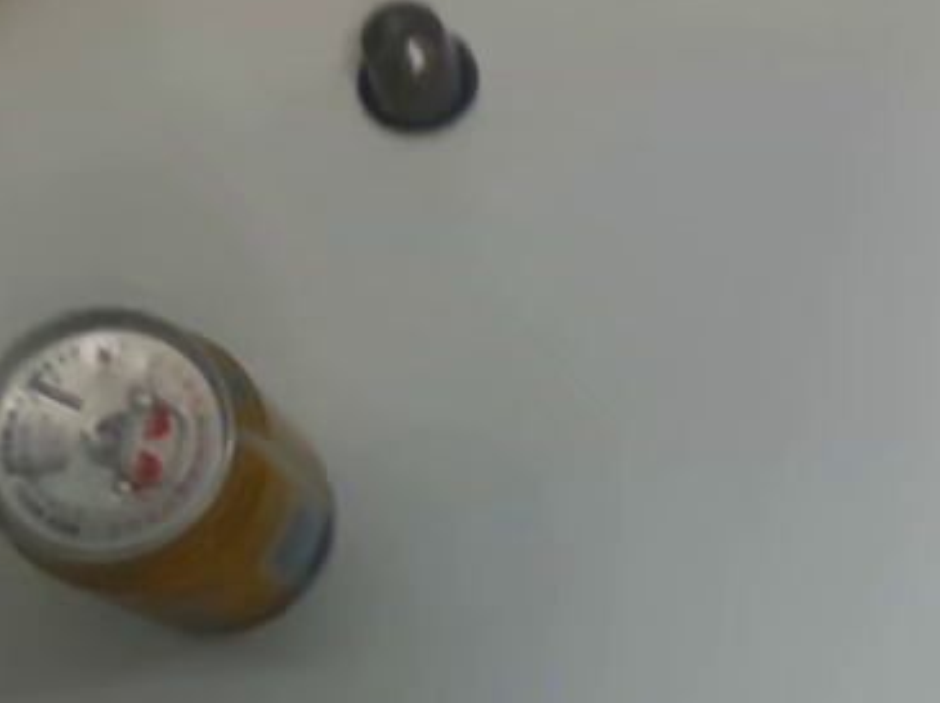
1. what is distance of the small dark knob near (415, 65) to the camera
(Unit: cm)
44.7 centimetres
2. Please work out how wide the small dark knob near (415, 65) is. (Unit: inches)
1.5 inches
